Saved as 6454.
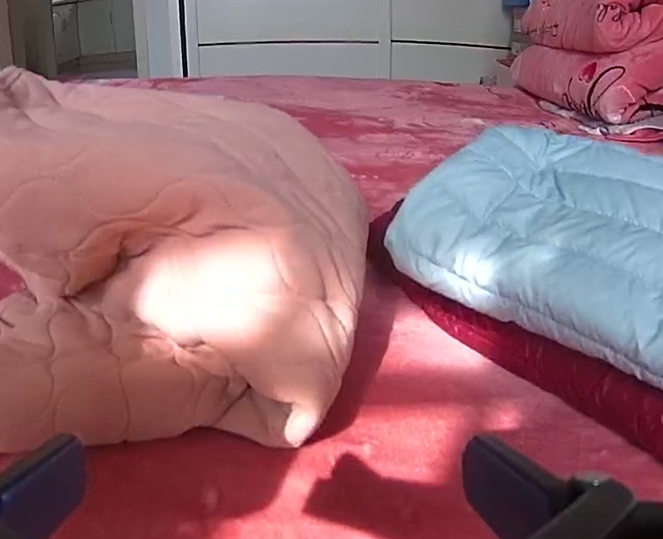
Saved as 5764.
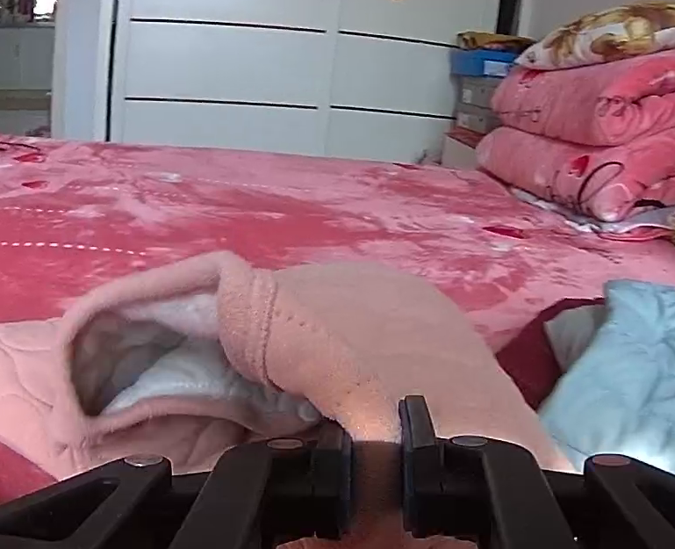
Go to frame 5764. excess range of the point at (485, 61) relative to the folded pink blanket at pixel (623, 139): 1084 mm
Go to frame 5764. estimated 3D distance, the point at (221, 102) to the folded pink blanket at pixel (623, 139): 1697 mm
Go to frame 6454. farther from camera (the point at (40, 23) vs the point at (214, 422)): the point at (40, 23)
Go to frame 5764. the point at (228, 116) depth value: 2496 mm
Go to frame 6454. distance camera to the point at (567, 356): 352 mm
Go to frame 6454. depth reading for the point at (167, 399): 315 mm
